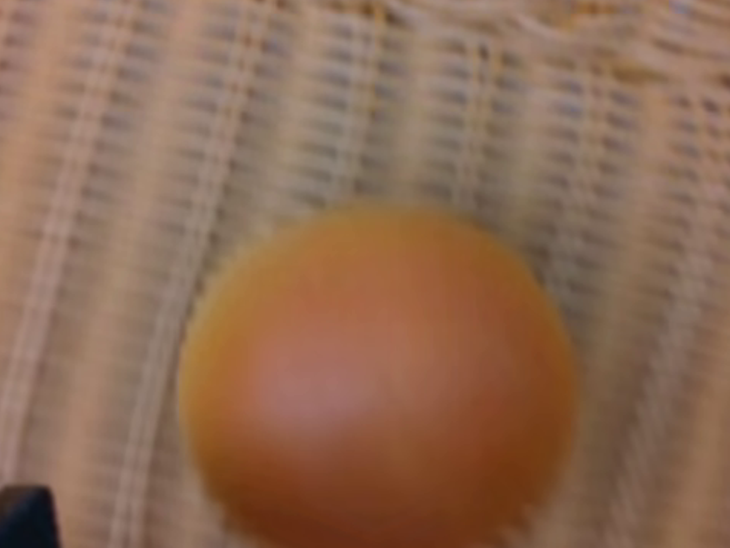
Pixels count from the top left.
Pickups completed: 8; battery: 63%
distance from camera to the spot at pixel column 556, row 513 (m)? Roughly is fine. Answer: approximately 0.19 meters
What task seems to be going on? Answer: The gripper seems to be reaching for a round object to pick it up.
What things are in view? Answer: A round orange object, a woven wicker surface and a dark object at the lower left edge.
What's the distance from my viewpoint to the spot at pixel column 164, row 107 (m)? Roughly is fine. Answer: approximately 0.20 meters
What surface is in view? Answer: A tan woven wicker surface
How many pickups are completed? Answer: 8 pickups
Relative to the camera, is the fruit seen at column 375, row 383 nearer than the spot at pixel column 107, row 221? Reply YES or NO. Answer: YES
